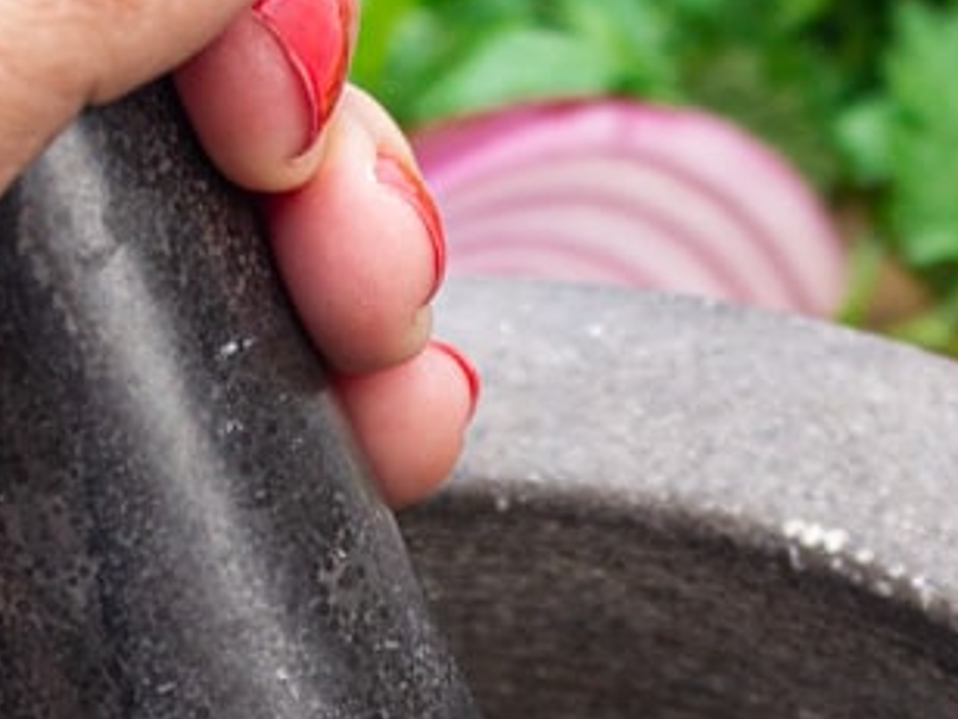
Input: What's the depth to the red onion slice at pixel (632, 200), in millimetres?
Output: 614 mm
